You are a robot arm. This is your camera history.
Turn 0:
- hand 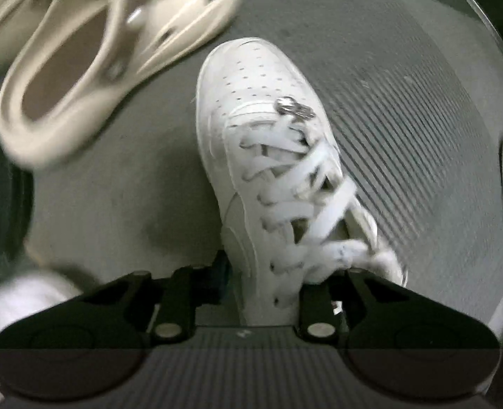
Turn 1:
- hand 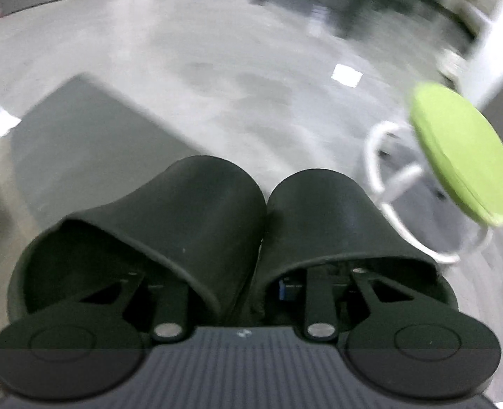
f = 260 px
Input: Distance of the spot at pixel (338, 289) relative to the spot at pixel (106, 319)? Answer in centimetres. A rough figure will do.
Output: about 7 cm
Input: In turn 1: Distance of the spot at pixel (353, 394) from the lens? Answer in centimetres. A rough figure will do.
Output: about 4 cm
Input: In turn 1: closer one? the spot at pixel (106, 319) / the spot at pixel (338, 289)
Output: the spot at pixel (106, 319)
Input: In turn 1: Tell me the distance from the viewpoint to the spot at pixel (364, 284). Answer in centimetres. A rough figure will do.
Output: about 8 cm
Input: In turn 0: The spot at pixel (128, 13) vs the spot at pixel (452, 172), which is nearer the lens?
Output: the spot at pixel (128, 13)
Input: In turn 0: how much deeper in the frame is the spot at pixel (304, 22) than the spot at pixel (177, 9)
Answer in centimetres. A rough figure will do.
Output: about 9 cm
